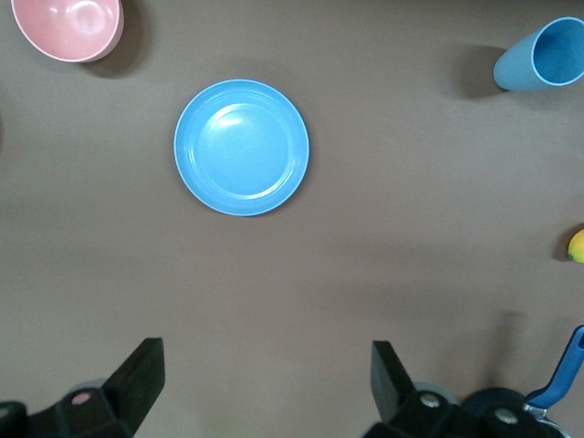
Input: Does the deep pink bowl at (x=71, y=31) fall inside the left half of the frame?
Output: yes
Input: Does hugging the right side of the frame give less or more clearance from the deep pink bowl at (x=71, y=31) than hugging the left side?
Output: more
